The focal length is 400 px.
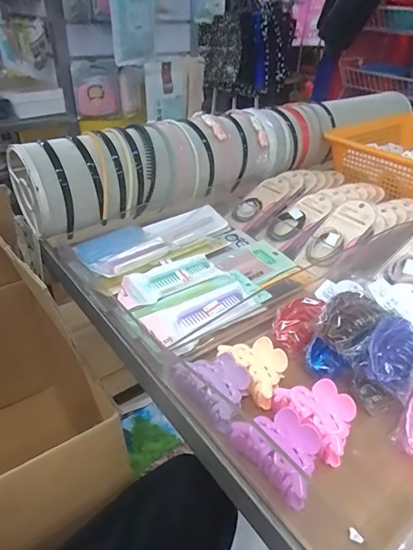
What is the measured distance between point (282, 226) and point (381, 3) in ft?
7.30

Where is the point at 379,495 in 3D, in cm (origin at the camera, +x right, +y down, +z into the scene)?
(14.9, 19.0, 34.2)

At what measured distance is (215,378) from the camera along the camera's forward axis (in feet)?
1.30

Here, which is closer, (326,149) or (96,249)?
(96,249)

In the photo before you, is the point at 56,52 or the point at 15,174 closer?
the point at 15,174

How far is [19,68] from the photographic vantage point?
1602 mm

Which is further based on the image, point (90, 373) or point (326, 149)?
point (326, 149)

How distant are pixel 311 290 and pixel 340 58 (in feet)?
8.17

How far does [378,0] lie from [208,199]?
213.3 cm

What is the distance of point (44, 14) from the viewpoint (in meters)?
1.32

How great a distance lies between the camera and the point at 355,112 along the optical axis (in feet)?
3.30

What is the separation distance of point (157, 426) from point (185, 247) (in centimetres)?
60.0

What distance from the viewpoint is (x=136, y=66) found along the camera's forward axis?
134.3 centimetres

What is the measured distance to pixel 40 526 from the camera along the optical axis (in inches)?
17.53

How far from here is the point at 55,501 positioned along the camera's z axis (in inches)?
17.83

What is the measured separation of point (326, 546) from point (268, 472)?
0.07 metres

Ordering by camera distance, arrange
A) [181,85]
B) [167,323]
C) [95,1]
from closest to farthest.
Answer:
1. [167,323]
2. [95,1]
3. [181,85]

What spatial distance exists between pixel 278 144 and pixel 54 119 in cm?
94.0

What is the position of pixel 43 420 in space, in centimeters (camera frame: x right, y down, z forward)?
(-35.9, 32.0, 87.2)

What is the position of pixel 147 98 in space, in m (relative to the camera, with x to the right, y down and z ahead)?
(-0.219, -0.651, 1.464)

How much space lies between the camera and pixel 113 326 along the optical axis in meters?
0.50

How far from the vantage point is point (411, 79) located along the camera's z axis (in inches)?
90.67

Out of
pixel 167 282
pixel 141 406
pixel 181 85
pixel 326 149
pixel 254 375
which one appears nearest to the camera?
pixel 254 375
